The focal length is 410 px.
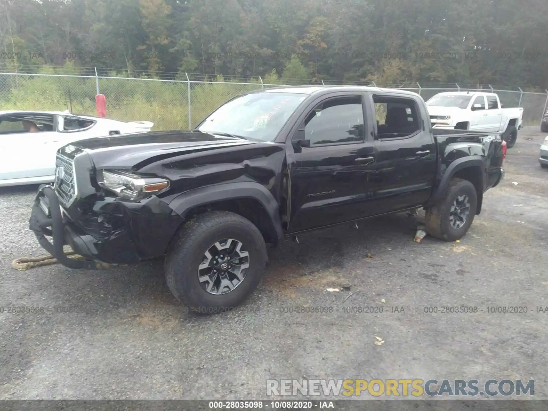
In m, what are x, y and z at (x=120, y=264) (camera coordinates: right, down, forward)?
(-1.15, 0.44, 3.06)

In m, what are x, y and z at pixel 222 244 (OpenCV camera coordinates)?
(-0.42, 0.32, 3.32)

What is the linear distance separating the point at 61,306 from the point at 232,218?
1655 millimetres

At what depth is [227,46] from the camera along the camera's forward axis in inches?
1207

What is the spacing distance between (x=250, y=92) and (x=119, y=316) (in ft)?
9.13

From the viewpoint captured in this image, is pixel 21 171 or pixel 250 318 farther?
pixel 21 171

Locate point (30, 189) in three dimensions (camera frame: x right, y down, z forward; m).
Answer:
(-4.27, -0.28, 7.17)

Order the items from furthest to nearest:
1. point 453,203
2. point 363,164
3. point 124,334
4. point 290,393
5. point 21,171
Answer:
point 21,171
point 453,203
point 363,164
point 124,334
point 290,393

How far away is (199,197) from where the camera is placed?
312 centimetres

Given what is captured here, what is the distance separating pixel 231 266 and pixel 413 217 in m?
3.84

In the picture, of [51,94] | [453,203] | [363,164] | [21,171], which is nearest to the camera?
[363,164]

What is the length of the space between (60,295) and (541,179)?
1048 cm

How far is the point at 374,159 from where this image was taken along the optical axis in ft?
14.0

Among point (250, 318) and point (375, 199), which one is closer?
point (250, 318)

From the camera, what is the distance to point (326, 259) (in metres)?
4.71

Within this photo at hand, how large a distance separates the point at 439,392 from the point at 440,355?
0.40m

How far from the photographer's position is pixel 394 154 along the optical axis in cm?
444

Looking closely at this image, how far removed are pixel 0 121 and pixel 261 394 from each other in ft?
20.7

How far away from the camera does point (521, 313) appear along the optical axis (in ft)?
12.1

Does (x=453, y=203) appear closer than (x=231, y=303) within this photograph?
No

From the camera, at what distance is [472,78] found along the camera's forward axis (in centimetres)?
3108

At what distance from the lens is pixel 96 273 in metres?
4.09

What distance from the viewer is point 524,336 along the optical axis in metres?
3.33
